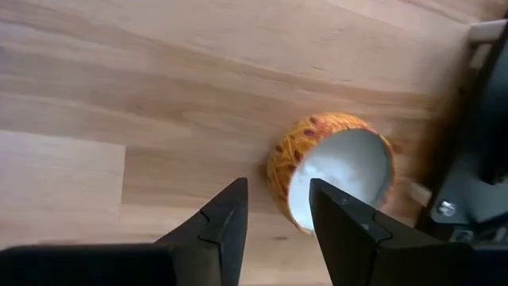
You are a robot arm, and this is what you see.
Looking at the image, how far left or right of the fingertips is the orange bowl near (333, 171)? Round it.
0.03 metres right
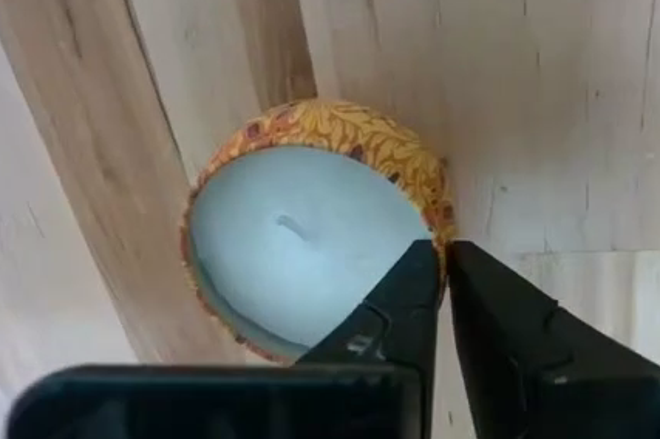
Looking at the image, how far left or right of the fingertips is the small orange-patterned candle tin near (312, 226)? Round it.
0.03 metres left
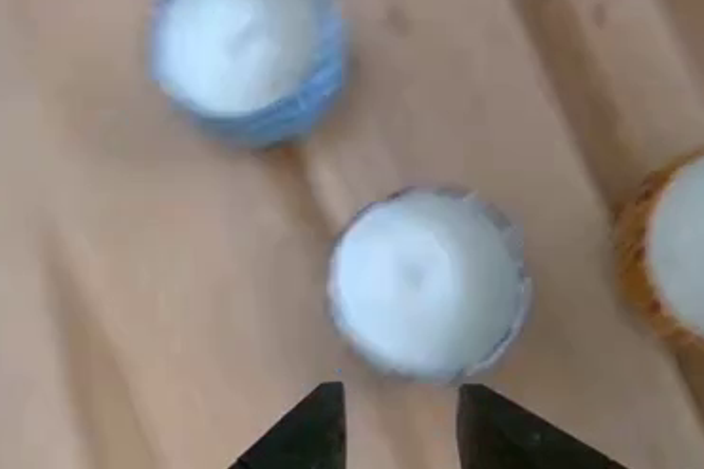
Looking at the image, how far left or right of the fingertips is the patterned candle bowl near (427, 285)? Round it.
0.01 metres right
